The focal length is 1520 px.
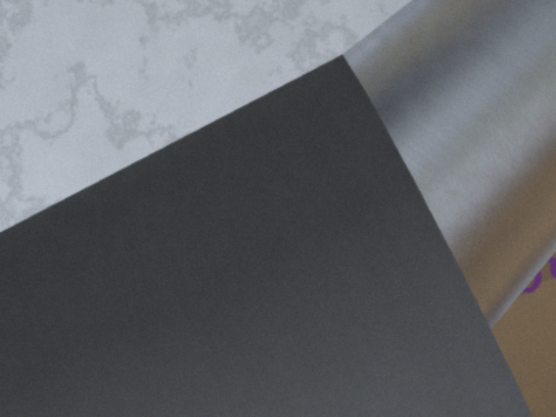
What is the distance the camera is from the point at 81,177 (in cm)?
166.4

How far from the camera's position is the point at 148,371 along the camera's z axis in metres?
0.241

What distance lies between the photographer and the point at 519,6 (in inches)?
13.55

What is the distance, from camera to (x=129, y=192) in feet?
0.858

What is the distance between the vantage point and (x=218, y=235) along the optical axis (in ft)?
0.808

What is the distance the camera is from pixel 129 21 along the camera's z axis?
168.5 cm

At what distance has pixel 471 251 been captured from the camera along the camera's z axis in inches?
11.54

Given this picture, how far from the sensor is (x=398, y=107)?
11.91 inches

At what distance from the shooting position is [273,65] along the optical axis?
165.6cm
